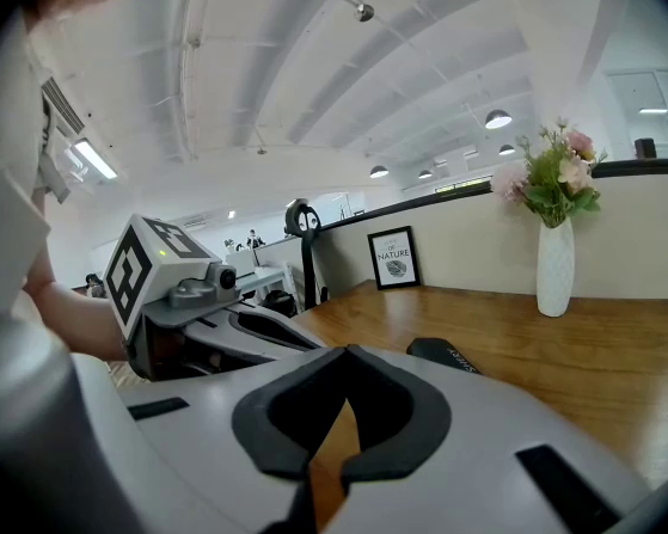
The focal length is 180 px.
the case at x=445, y=354 depth value: 0.7 ft.
closer: point x=472, y=116 or point x=230, y=261: Point x=230, y=261.
Distance (the case at x=445, y=354, point x=471, y=105): 17.2 ft.
point x=197, y=186 depth from viewpoint: 11.4 ft.
point x=307, y=114 depth value: 10.1 ft.
point x=301, y=90 depth (from camera): 7.8 ft.
